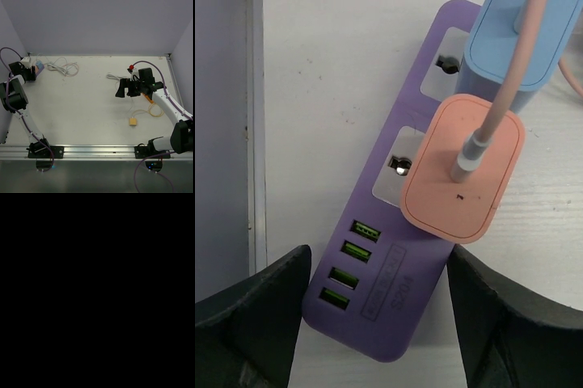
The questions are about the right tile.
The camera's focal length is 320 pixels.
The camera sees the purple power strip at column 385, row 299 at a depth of 4.9 in.
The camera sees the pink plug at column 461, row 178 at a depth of 3.5 in.
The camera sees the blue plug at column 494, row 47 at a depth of 3.6 in.
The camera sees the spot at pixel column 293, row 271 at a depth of 4.7 in.
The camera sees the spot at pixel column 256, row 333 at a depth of 3.4 in.
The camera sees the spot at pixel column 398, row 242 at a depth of 5.0 in.
